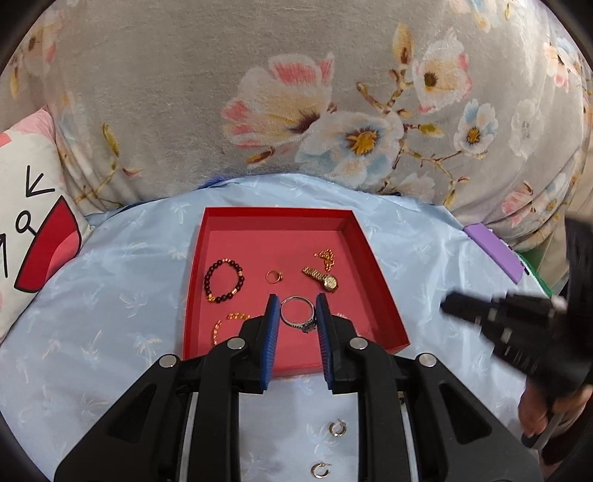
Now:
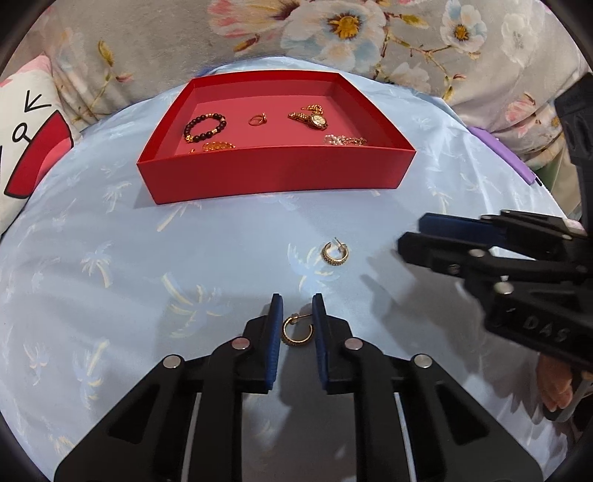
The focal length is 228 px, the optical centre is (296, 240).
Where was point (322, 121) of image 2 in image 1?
[334, 282]
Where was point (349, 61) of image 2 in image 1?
[360, 176]
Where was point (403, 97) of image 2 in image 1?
[408, 221]
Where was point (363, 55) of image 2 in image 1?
[375, 170]
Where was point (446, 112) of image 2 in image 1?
[445, 222]
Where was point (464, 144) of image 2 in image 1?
[458, 266]
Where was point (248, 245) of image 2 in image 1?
[279, 425]
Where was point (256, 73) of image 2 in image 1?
[271, 209]
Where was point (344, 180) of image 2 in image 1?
hidden
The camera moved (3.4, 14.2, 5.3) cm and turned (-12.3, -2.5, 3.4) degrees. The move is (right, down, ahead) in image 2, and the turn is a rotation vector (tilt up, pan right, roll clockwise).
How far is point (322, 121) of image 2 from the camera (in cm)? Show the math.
Same point in image 1: (334, 282)
Lens distortion: too large to triangulate
Estimated depth ≈ 26.3 cm
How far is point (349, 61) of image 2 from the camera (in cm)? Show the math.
Same point in image 1: (360, 176)
Lens distortion: too large to triangulate
Estimated depth ≈ 37.1 cm
